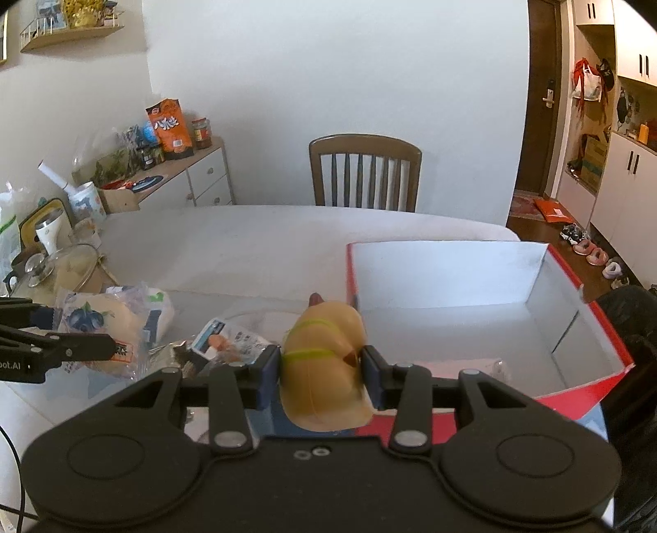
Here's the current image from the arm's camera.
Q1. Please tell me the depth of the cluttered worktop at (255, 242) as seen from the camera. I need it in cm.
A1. ~56.8 cm

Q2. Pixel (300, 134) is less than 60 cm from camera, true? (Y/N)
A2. N

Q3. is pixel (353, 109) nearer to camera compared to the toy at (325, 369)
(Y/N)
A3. N

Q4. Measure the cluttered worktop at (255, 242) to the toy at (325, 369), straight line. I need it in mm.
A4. ~478 mm

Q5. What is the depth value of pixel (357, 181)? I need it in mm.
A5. ~1235 mm

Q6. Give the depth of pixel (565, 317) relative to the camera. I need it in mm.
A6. ~289 mm

